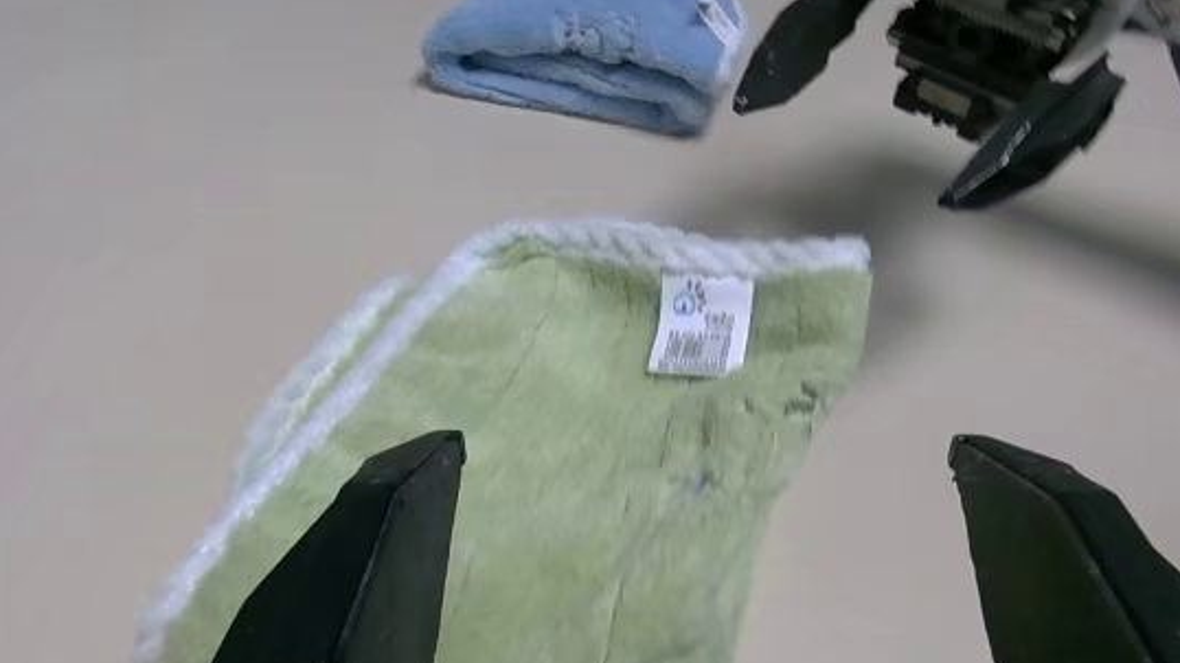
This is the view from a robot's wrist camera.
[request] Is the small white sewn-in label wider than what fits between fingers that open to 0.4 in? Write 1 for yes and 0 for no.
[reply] 1
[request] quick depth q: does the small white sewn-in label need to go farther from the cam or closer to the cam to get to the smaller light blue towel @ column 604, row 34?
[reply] Farther
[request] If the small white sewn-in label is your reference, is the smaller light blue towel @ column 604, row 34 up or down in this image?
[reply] Up
